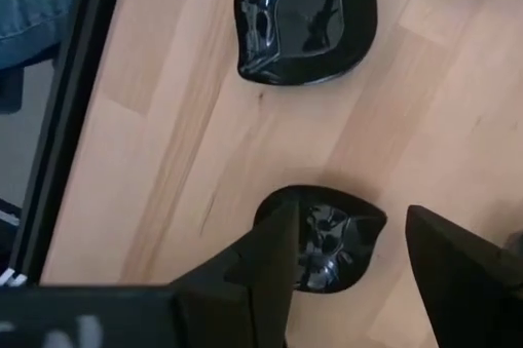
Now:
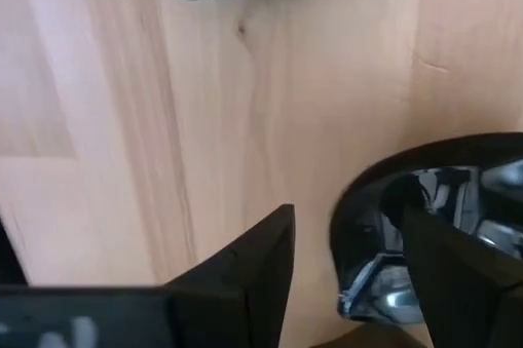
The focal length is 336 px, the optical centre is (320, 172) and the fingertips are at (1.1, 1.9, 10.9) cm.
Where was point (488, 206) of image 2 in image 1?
[346, 238]
